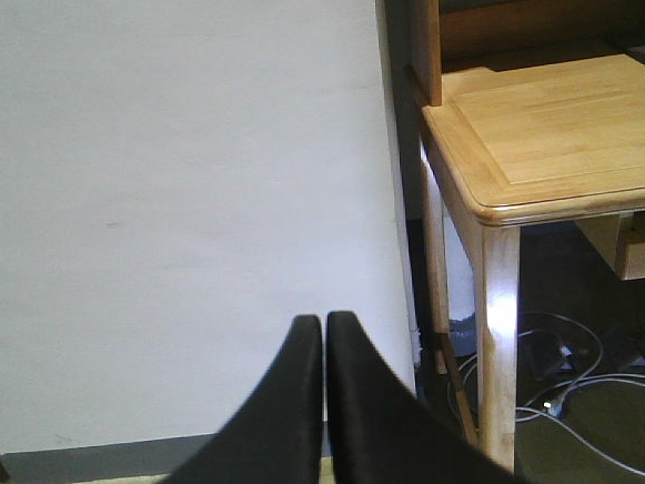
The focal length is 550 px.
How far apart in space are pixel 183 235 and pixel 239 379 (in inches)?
13.16

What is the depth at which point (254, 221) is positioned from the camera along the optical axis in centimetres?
88.2

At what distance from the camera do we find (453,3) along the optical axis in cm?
93.0

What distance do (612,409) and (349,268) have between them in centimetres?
70.2

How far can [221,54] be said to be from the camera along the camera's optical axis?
0.735 m

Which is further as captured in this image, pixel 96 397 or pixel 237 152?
pixel 96 397

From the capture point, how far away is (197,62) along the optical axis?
74.1 cm

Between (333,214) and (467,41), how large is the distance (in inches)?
15.34

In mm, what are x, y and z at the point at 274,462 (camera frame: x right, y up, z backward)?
(-6, -26, -67)

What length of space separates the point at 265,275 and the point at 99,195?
0.295m

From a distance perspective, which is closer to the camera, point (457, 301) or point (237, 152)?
point (237, 152)

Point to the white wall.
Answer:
(177,192)

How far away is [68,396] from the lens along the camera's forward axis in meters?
1.107

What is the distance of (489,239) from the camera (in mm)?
569

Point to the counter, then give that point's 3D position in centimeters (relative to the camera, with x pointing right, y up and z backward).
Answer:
(564,139), at (27.5, 11.7, -62.9)

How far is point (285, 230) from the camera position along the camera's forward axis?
892 millimetres

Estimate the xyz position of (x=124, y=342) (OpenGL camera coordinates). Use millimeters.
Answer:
(-363, -184, -1026)

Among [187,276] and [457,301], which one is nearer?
[187,276]

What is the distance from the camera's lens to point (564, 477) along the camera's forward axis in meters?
1.092
